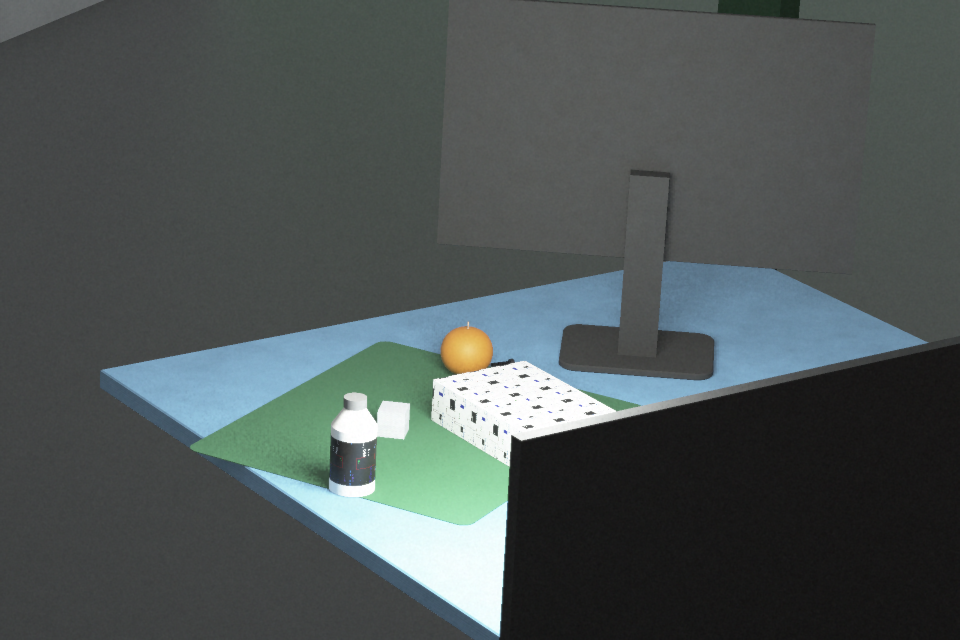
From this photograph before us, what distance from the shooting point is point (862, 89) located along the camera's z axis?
187.51 inches

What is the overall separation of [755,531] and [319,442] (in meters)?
0.67

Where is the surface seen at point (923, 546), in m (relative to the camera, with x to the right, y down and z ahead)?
(0.565, 0.289, 4.368)

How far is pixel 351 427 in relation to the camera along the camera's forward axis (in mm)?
4365

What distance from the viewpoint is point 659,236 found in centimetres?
483.2

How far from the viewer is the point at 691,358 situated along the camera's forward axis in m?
4.90

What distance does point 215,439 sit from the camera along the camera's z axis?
4550mm

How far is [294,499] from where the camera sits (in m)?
4.38

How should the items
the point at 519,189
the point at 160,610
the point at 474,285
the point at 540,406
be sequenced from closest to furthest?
the point at 540,406, the point at 519,189, the point at 160,610, the point at 474,285

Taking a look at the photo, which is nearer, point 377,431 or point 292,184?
point 377,431

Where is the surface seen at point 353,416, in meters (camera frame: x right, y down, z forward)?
(-0.161, 0.123, 4.368)

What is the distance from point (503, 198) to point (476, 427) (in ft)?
1.42

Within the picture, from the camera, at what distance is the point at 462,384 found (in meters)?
4.62

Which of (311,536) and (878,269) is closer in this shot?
(311,536)

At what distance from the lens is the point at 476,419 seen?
179.49 inches

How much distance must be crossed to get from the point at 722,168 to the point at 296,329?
7.422ft

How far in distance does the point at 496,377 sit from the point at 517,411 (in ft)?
0.40
